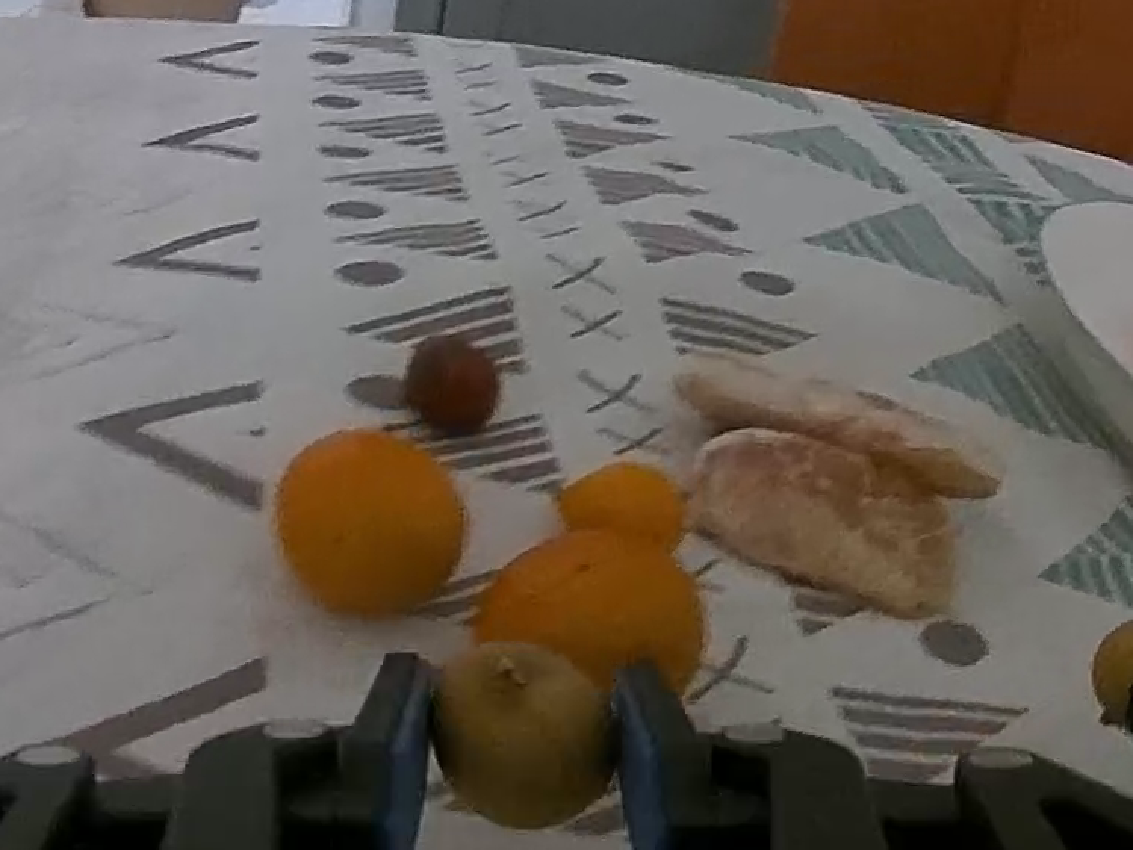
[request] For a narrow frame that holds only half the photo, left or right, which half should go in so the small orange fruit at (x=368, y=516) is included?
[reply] Left.
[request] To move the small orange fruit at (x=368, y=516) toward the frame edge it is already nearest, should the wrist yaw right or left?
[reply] Right.
